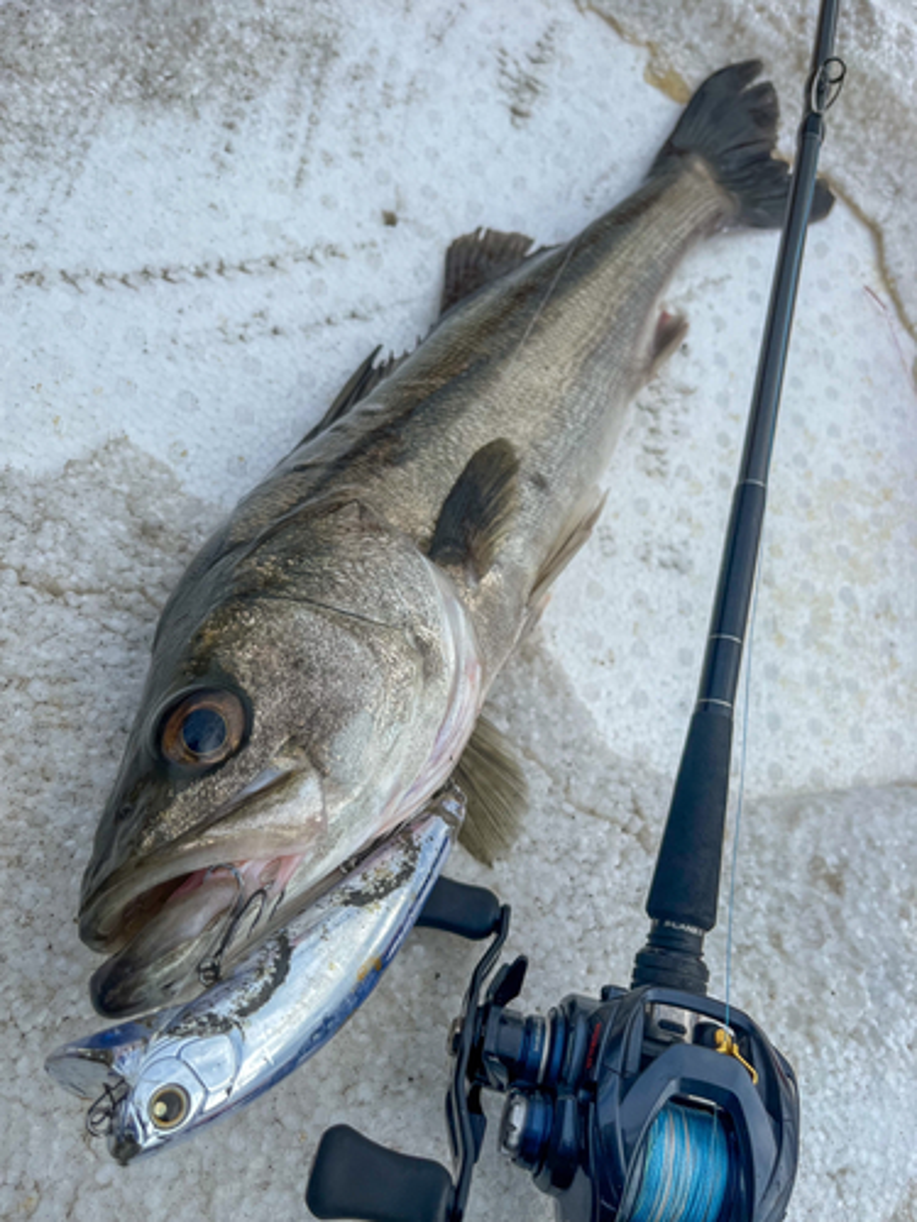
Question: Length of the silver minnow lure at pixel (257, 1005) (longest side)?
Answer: close to 130 mm

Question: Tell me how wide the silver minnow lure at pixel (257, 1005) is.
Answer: That'd be about 31 mm.

